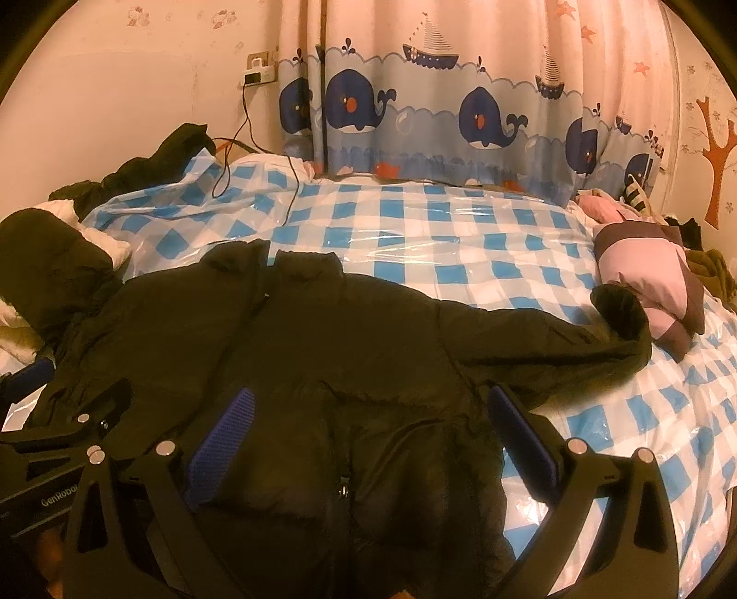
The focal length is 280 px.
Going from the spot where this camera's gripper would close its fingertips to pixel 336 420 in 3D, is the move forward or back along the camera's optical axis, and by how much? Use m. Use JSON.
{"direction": "forward", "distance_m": 0.084}

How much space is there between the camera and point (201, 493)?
0.064m

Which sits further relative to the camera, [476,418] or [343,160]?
[343,160]

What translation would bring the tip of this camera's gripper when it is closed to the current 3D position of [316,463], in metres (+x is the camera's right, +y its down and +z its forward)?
(-0.039, 0.074, 0.049)

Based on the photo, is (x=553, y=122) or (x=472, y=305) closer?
(x=472, y=305)

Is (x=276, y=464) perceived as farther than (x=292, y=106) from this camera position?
No

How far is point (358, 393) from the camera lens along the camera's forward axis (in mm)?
240

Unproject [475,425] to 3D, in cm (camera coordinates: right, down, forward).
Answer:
(8.9, 9.9, 21.5)

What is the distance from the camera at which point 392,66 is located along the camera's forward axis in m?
0.638

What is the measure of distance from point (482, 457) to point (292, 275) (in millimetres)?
356

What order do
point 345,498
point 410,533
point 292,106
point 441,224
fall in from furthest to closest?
point 292,106, point 441,224, point 345,498, point 410,533

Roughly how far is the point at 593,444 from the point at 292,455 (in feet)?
0.960

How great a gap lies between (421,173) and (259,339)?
81.2 cm

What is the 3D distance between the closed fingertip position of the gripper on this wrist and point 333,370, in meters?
0.146

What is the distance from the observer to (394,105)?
2.340 ft

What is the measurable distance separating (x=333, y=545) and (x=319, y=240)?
0.517 metres

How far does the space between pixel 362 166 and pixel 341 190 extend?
272 millimetres

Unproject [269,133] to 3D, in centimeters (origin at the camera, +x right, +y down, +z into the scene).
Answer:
(-39.1, -67.3, 89.6)

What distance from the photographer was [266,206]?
607mm

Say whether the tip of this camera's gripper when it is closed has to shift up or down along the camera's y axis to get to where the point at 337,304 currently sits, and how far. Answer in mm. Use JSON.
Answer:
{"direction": "up", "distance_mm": 41}

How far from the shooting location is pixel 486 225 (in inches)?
23.26

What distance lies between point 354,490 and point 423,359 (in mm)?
156

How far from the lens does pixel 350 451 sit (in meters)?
0.193

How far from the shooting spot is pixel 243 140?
90.3cm

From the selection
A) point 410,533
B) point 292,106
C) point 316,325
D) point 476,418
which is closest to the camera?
point 410,533

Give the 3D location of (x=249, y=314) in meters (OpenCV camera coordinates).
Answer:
(-0.161, 0.009, 0.354)

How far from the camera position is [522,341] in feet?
0.901
